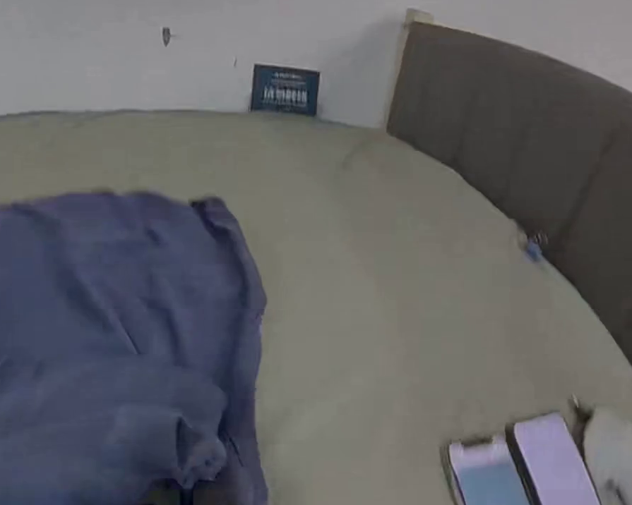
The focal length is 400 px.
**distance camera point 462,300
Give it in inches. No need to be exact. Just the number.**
17

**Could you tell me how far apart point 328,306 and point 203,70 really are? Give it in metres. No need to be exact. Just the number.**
0.78

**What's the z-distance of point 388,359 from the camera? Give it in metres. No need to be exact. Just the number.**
0.34

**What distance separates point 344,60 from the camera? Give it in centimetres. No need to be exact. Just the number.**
101

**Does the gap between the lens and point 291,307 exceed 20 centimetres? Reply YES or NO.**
YES

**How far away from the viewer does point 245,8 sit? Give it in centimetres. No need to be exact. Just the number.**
87

